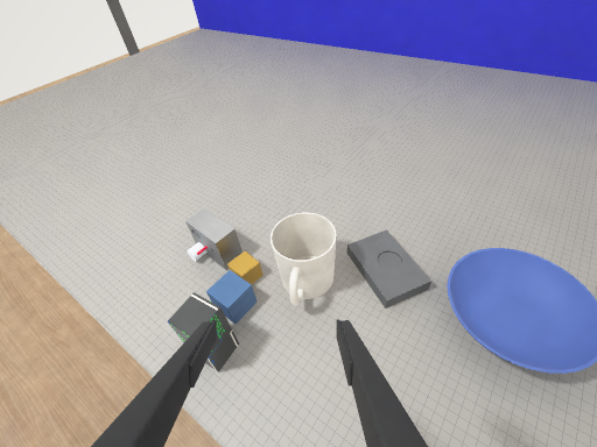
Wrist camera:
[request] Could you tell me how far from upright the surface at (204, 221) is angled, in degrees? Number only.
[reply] 90
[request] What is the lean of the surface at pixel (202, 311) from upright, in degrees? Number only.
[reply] 90
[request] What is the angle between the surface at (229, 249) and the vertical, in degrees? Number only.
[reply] 0
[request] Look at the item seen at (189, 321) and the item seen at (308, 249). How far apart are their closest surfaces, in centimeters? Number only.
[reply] 7
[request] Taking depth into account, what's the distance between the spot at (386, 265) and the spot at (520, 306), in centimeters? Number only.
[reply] 16
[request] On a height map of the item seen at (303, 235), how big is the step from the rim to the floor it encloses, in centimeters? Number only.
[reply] 8
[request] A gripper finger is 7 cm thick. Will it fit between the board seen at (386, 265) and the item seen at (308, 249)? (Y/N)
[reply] N
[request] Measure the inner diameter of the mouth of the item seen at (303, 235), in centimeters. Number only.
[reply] 7
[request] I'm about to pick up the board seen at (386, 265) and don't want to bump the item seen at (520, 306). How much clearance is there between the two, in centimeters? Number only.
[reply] 2
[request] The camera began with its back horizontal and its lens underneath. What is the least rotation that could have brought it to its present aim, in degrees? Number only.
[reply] 45
